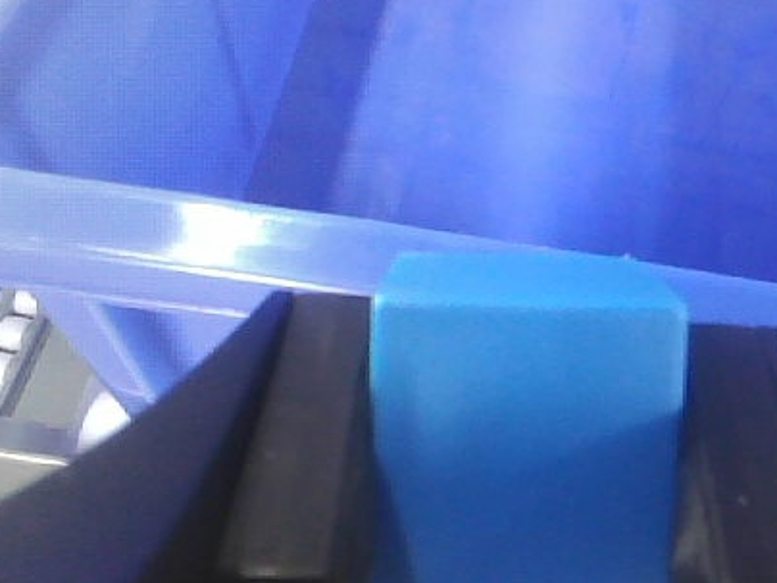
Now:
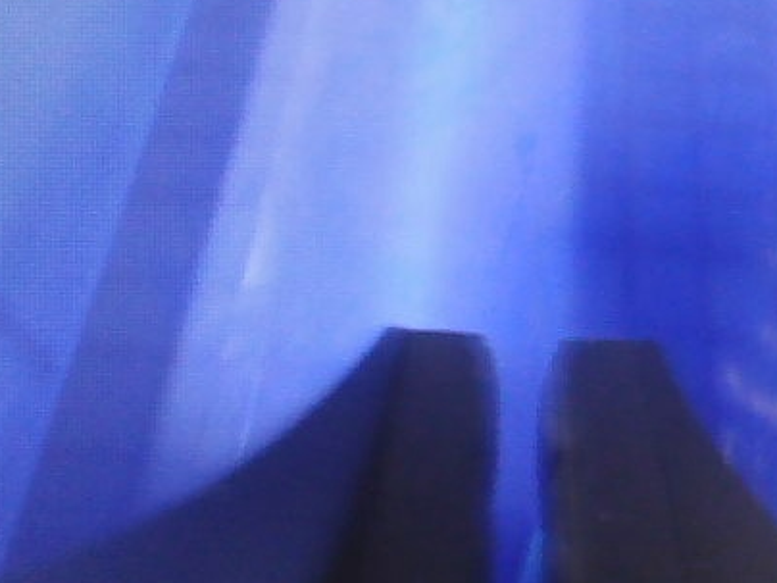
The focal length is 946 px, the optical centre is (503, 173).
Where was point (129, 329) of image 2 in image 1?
[308, 123]
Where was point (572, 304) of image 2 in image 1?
[666, 134]
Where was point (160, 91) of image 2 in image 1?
out of view
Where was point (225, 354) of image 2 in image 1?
[384, 147]
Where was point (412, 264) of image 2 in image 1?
[533, 95]
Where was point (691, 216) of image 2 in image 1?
[769, 76]
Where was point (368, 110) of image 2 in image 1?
out of view
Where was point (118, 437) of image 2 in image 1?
[301, 198]
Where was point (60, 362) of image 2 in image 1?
[257, 137]
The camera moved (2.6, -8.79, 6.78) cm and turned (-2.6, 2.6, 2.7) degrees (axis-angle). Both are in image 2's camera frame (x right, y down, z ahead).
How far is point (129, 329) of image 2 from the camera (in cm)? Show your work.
Same point in image 1: (308, 123)
Lens distortion: small
Without the rotation = (308, 123) rotated by (2.6, -2.6, -2.7) degrees = (259, 89)
Parallax in y = 89 - 329 = -240 px
Pixels from centre = 89 - 173 = -84 px
Depth = (focal length * move down - pixels from centre * move ahead) / parallax = (946 * (-8.79) - (-84) * 6.78) / (-240) = (-8315.34 - (-569.52)) / (-240) = -7745.82 / (-240) = 32.3 cm
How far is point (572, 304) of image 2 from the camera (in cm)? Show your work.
Same point in image 1: (666, 134)
Lens distortion: small
Without the rotation = (666, 134) rotated by (2.6, -2.6, -2.7) degrees = (620, 85)
Parallax in y = 85 - 304 = -219 px
Pixels from centre = 85 - 173 = -88 px
Depth = (focal length * move down - pixels from centre * move ahead) / parallax = (946 * (-8.79) - (-88) * 6.78) / (-219) = (-8315.34 - (-596.64)) / (-219) = -7718.7 / (-219) = 35.2 cm
